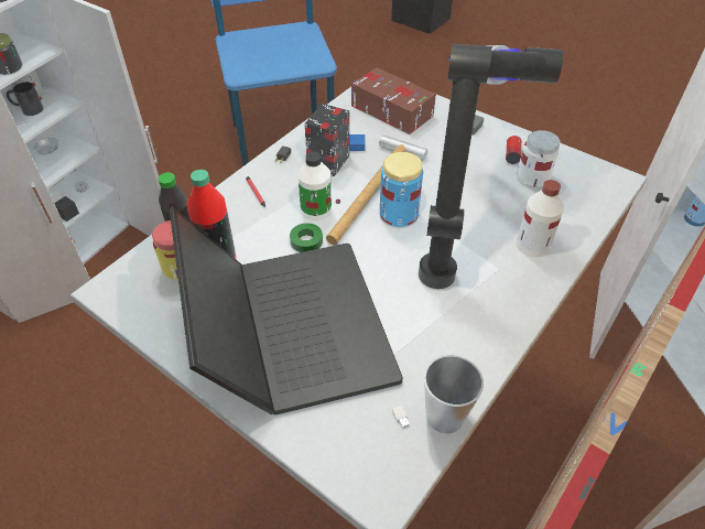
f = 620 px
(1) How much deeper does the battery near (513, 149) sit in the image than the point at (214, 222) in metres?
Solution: 0.29
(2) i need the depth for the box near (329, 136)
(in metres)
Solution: 1.29
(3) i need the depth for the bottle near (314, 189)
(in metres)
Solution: 1.21
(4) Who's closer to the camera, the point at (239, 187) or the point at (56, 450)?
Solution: point at (239, 187)
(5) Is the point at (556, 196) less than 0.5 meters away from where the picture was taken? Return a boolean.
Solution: false
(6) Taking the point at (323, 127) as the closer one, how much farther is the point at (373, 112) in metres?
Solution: 0.22
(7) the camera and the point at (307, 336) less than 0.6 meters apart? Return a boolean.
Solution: false
